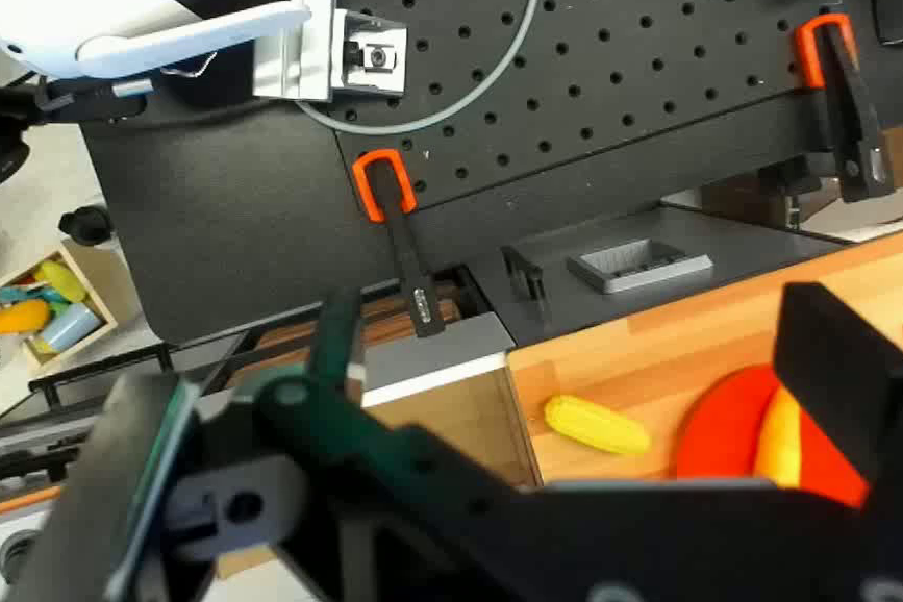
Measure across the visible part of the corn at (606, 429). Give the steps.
Physical size ≈ 9.1 cm
Opposite edges: (546, 406), (648, 446)
Size in pixels = sqrt((648 - 546)^2 + (446 - 406)^2) = 110 px
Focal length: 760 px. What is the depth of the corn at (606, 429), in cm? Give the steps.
Distance = focal length * physical size / size in pixels = 760 * 9.1 / 110 = 62.9 cm
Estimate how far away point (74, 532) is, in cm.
8.3
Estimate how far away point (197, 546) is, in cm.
11.0
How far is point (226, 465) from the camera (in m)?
0.110
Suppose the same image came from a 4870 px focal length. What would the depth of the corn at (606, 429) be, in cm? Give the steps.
Distance = focal length * physical size / size in pixels = 4870 * 9.1 / 110 = 402.9 cm
